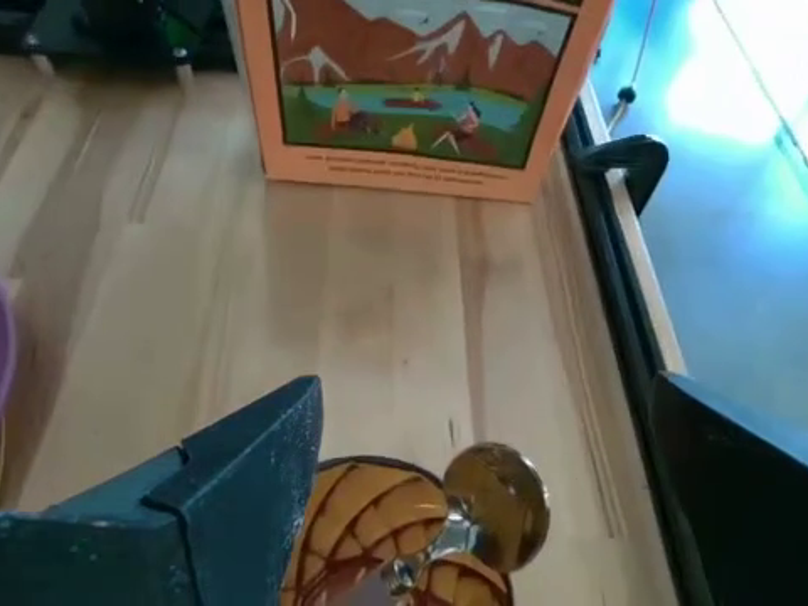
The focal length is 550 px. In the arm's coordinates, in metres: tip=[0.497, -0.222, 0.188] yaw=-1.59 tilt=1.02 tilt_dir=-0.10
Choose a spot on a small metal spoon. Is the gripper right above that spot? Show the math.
Small metal spoon: pixel (495, 494)
Going straight down, the gripper lands at: (442, 504)
Error right in the image: about 0.010 m
Error up in the image: about -0.004 m
Image right, in the arm's axes = (cos(yaw), sin(yaw)) = (cos(-1.59), sin(-1.59)) = (-0.019, -1.000)
Image up, in the arm's axes = (-sin(yaw), cos(yaw)) = (1.000, -0.019)
Move = error right * image right + error up * image up = 0.010 * (-0.019, -1.000) + (-0.004) * (1.000, -0.019) = (-0.004, -0.010) m
Goal = tip + move = (0.497, -0.222) + (-0.004, -0.010) = (0.493, -0.232) m
Distance to move = sqrt((-0.004)^2 + (-0.010)^2) = 0.011 m
Lined up (within 0.02 m)? 0.011 < 0.02, so yes
